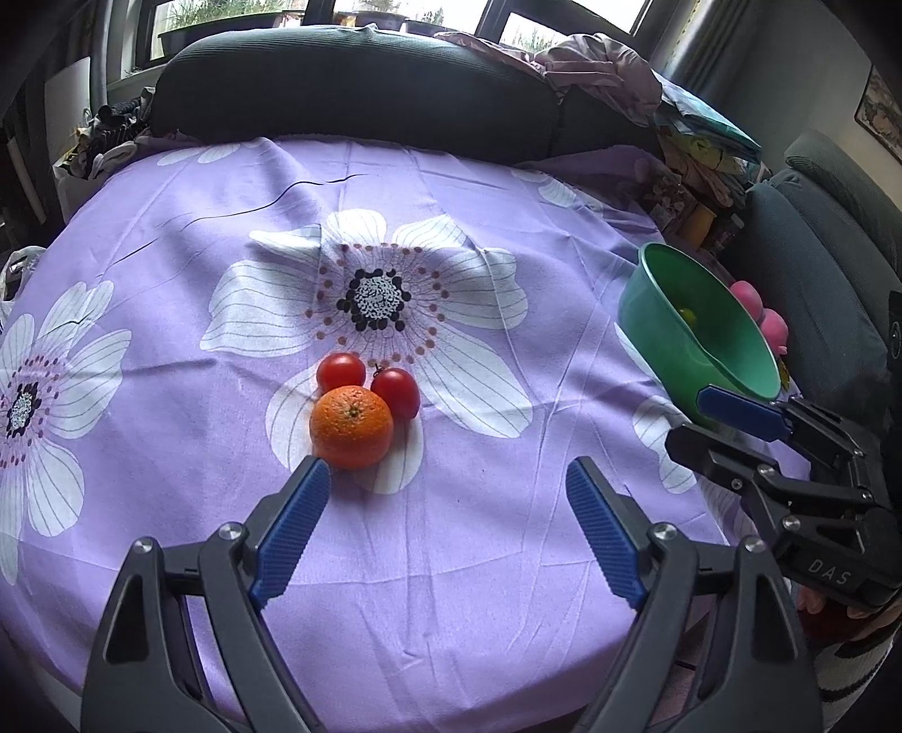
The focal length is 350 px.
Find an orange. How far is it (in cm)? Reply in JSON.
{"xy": [352, 426], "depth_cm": 15.3}
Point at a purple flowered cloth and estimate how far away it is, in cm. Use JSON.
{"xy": [449, 599], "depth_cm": 13.2}
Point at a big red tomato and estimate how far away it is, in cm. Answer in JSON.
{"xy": [339, 370], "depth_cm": 18.3}
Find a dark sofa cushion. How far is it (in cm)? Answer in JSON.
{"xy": [365, 82], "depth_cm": 39.6}
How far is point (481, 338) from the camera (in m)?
0.25
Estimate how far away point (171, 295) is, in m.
0.19
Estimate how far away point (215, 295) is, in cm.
18.1
